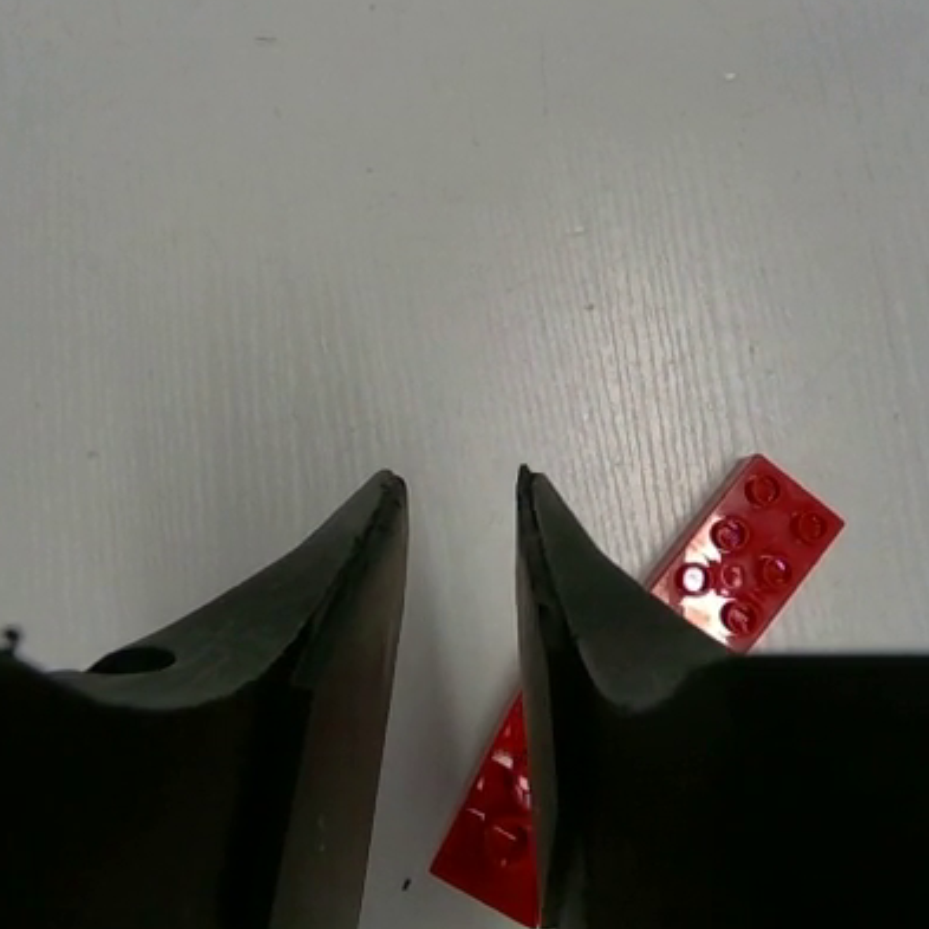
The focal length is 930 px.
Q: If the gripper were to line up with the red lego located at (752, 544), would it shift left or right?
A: right
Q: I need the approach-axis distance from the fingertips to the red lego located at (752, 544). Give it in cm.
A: 4.9
